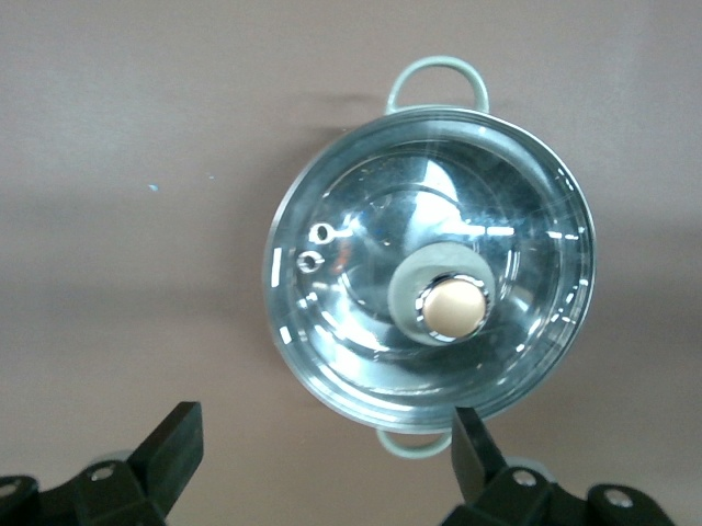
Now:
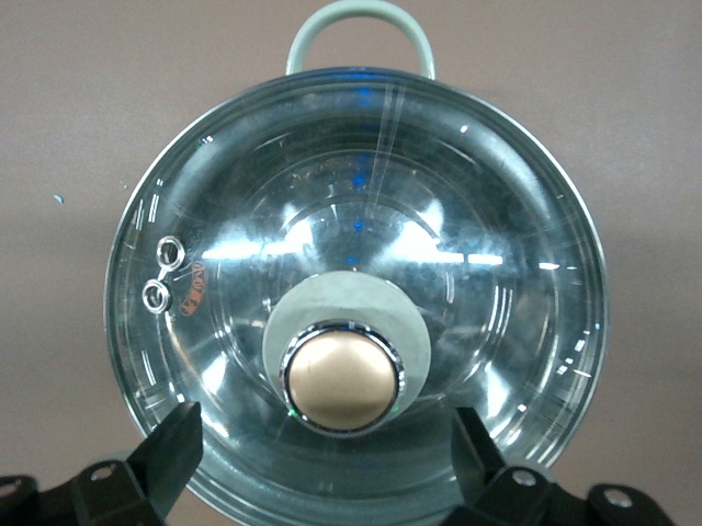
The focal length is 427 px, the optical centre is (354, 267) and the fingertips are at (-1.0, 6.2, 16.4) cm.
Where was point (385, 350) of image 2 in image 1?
[479, 289]
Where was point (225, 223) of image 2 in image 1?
[341, 209]
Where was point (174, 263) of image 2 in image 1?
[326, 240]
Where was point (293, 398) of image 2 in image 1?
[426, 322]
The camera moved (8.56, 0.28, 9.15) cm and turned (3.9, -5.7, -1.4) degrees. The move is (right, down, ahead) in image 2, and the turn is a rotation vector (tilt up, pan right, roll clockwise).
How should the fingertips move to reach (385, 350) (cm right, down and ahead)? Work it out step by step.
Same point in image 1: (479, 289)
Lens distortion: small
Corrected for the turn = (479, 289) rotated by (-3.9, 5.7, 1.4) degrees = (527, 323)
Shift in x = 527 − 385 = 142 px
Pixels from centre = 527 − 354 = 173 px
Depth = (focal length × move right − pixels from centre × move ahead) / shift = (427 × 8.56 − 173 × 9.15) / 142 = (3655.12 − 1582.95) / 142 = 2072.17 / 142 = 14.6 cm
Right of the camera = (x − centre x) × depth / focal length = (385 − 354) × 14.6 / 427 = 1.1 cm
Down from the camera = (y − centre y) × depth / focal length = (350 − 267) × 14.6 / 427 = 2.8 cm
Offset = (right, down, depth) − fingertips = (1.1, 2.8, 14.6) − (-1.0, 6.2, 16.4) = (2.1, -3.4, -1.8) cm
Between the fingers? no
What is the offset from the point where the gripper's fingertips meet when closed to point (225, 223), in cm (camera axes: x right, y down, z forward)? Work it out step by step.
Same point in image 1: (341, 209)
Lens distortion: small
Corrected for the turn = (341, 209) rotated by (-3.9, 5.7, 1.4) degrees = (385, 239)
Shift in x = 385 − 225 = 160 px
Pixels from centre = 385 − 354 = 31 px
Depth = (focal length × move right − pixels from centre × move ahead) / shift = (427 × 8.56 − 31 × 9.15) / 160 = (3655.12 − 283.65) / 160 = 3371.47 / 160 = 21.1 cm
Right of the camera = (x − centre x) × depth / focal length = (225 − 354) × 21.1 / 427 = -6.4 cm
Down from the camera = (y − centre y) × depth / focal length = (223 − 267) × 21.1 / 427 = -2.2 cm
Offset = (right, down, depth) − fingertips = (-6.4, -2.2, 21.1) − (-1.0, 6.2, 16.4) = (-5.4, -8.4, 4.7) cm
Between the fingers? no
